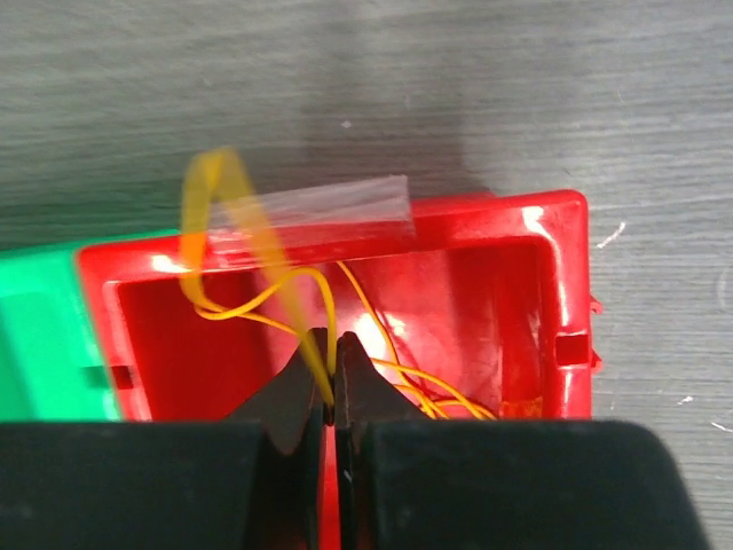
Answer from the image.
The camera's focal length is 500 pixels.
| point (222,50) camera depth | 175 mm. |
| range to point (687,423) | 197 mm. |
| point (168,77)/point (147,410) closer to camera | Point (147,410). |
| estimated 3D distance, point (31,125) to point (687,423) | 284 mm. |
| farther from lens, point (31,125) or point (359,405) | Point (31,125). |
